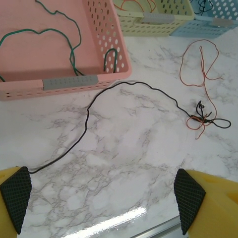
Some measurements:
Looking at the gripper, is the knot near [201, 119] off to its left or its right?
right

